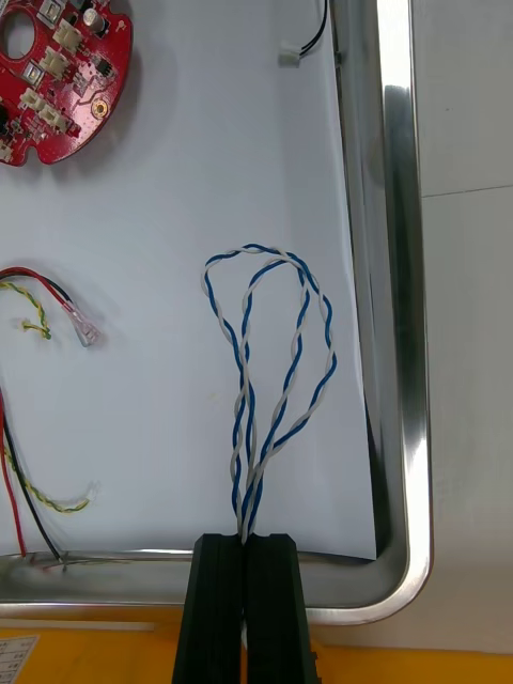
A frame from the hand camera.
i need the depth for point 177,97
Estimated at 175 mm.
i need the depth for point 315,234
Estimated at 179 mm.
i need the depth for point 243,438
Estimated at 205 mm.
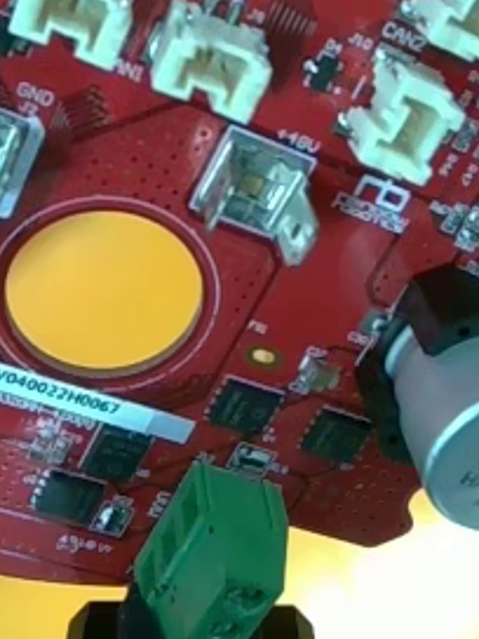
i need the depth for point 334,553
Estimated at 272 mm.
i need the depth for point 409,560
Estimated at 273 mm.
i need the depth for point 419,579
Estimated at 275 mm.
